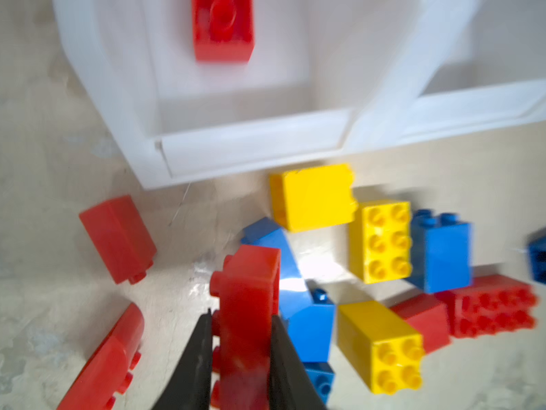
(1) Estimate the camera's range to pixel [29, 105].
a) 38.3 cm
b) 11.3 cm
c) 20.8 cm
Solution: b) 11.3 cm
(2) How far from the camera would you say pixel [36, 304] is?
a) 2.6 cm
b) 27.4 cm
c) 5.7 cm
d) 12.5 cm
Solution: d) 12.5 cm
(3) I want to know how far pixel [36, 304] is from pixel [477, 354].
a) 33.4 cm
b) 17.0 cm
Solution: a) 33.4 cm
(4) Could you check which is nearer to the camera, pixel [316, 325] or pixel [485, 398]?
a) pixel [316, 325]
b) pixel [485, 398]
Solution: a) pixel [316, 325]
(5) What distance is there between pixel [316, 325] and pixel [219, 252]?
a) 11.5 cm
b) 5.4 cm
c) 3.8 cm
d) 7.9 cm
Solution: d) 7.9 cm
